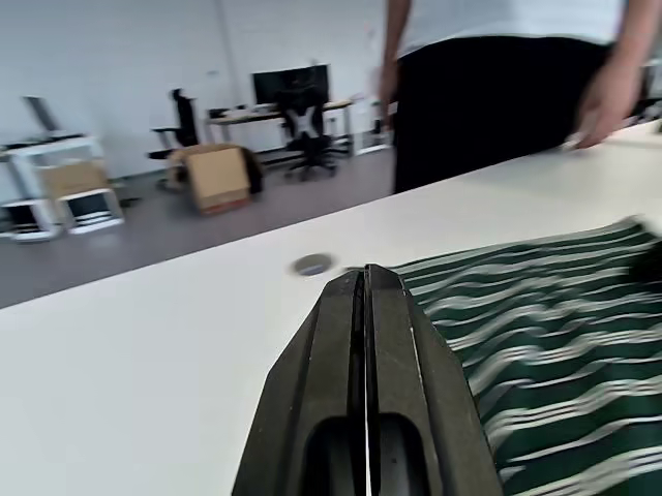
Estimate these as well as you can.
**62 cm — is pixel 587,237 closer than that to the camera? (Y/N)**
Y.

**20 cm — is pixel 328,318 closer than that to the camera? (Y/N)**
Y.

**20 cm — is pixel 597,251 closer than that to the camera? (Y/N)**
N.

